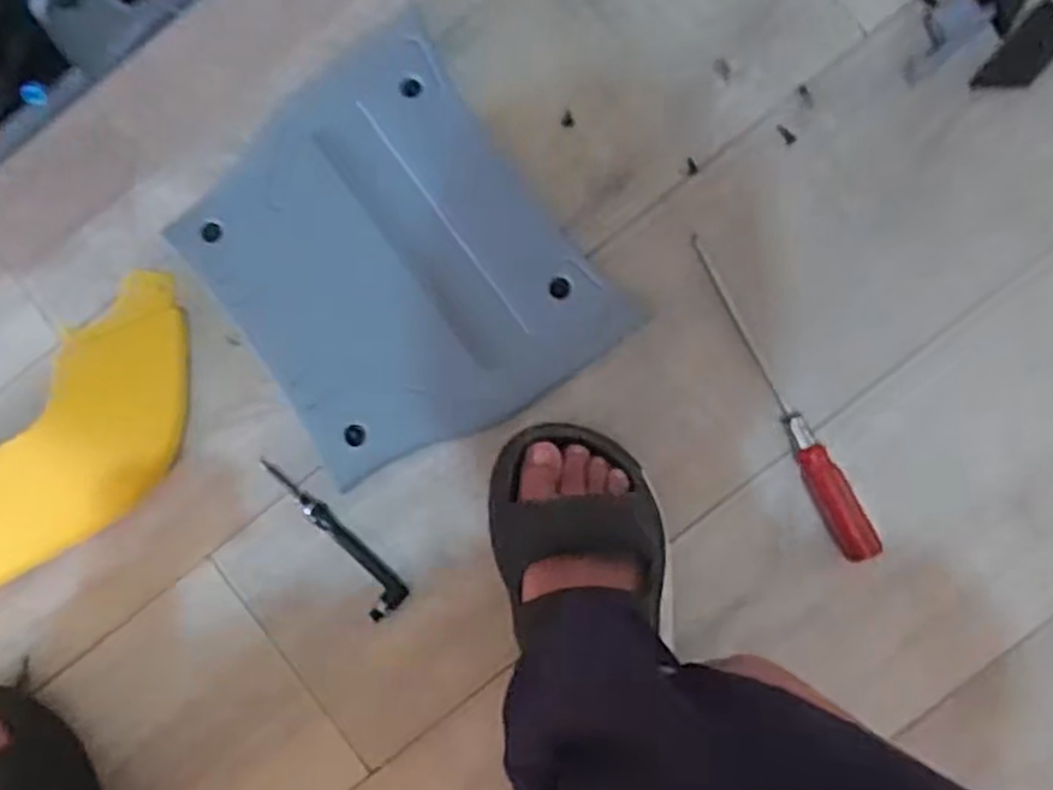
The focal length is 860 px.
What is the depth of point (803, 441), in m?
0.599
